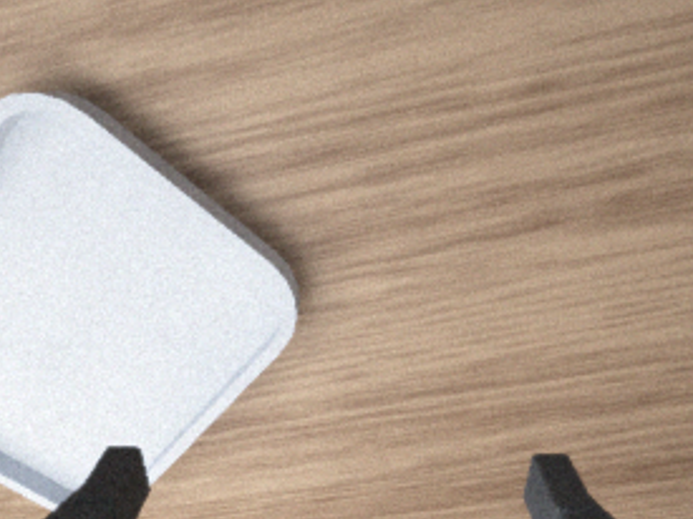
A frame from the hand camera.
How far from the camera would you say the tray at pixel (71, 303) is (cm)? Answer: roughly 29.5 cm
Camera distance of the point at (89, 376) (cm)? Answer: roughly 31.2 cm
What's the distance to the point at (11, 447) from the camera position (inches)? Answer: roughly 13.1 in
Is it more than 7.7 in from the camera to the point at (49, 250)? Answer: yes
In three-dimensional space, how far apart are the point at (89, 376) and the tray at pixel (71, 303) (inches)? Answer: roughly 2.0 in
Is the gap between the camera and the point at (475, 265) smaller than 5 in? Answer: no
